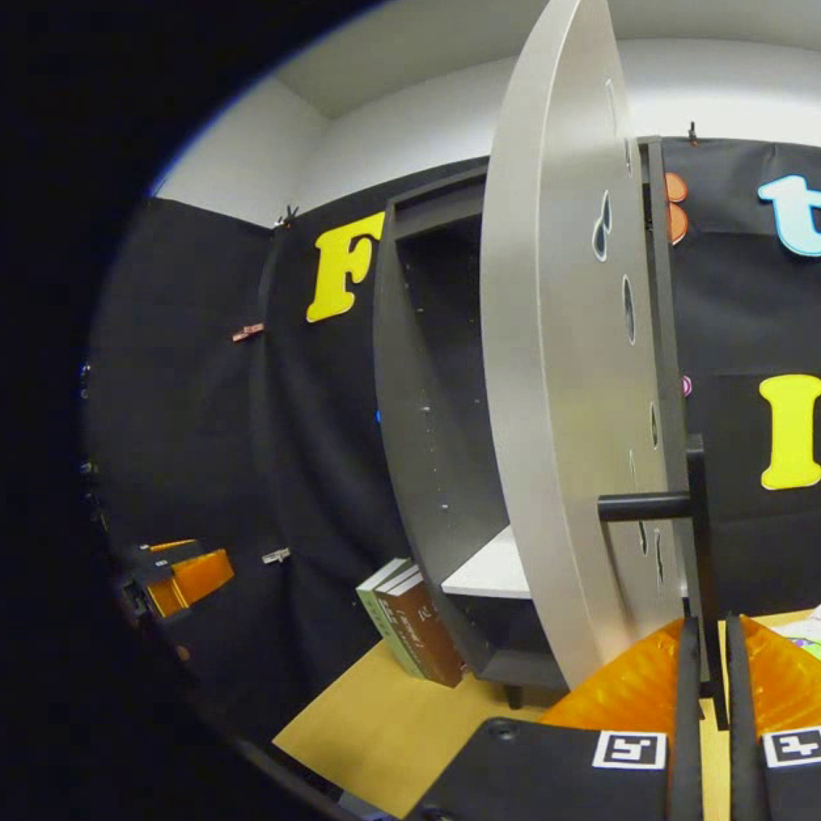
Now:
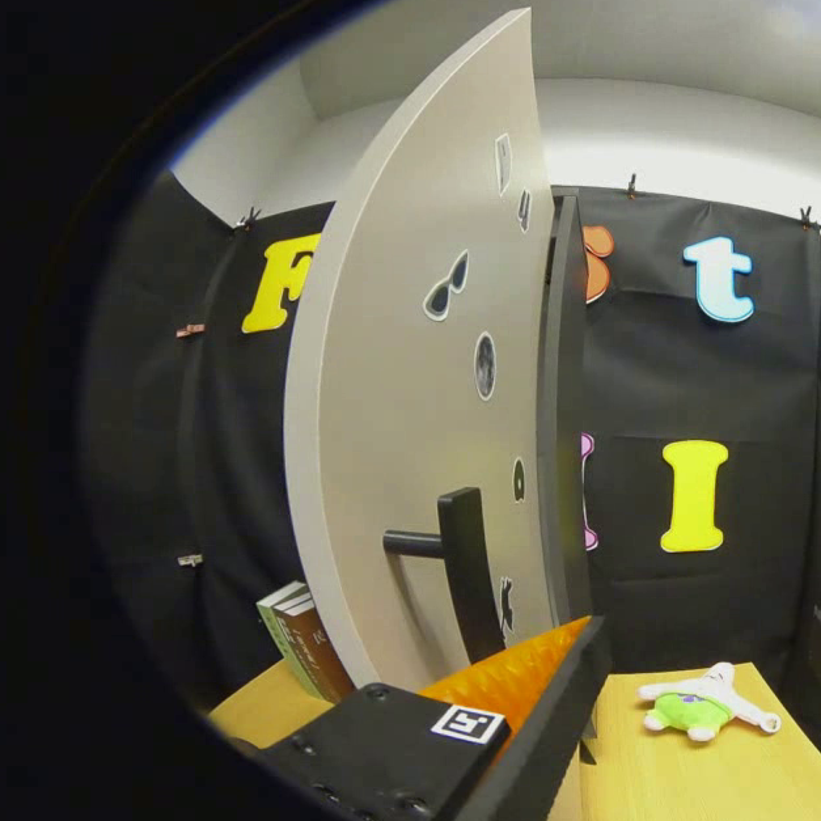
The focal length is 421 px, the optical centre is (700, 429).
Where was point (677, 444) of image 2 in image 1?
[773, 380]
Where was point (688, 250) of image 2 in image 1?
[762, 190]
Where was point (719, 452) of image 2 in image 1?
[815, 385]
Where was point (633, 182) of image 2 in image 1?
[692, 130]
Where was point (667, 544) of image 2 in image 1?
[767, 481]
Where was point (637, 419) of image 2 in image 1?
[731, 357]
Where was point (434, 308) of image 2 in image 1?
[598, 248]
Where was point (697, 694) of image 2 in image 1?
[805, 637]
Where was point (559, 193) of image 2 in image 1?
[643, 141]
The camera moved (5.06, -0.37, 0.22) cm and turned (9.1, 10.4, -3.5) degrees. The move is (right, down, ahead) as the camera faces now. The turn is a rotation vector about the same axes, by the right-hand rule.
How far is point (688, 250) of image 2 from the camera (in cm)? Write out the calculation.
Same point in image 1: (762, 190)
Lens distortion: too large to triangulate
Depth by eye ~ 98.8 cm
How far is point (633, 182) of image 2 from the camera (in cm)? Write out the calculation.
Same point in image 1: (692, 130)
Lens distortion: too large to triangulate
Depth by eye ~ 96.7 cm
